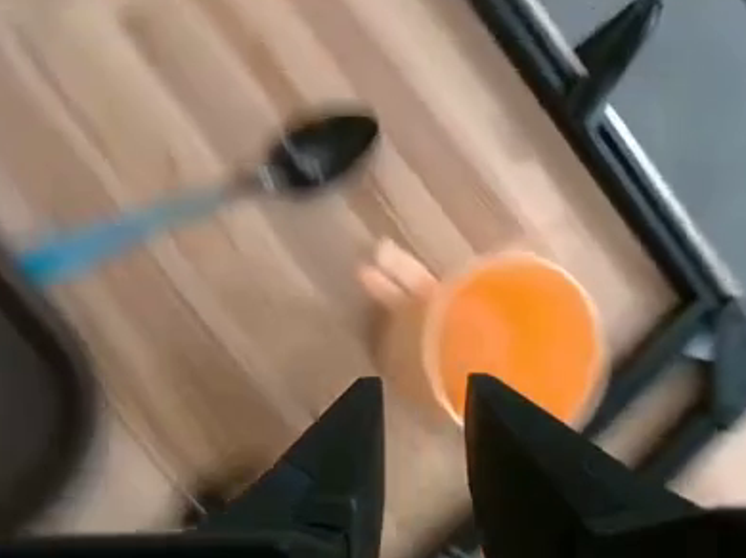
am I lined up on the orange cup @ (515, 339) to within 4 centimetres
No.
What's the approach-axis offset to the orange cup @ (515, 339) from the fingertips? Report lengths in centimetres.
17.6 centimetres.
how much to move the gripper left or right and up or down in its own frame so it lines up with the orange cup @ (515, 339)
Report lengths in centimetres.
Right: 6.3 centimetres, down: 6.9 centimetres.
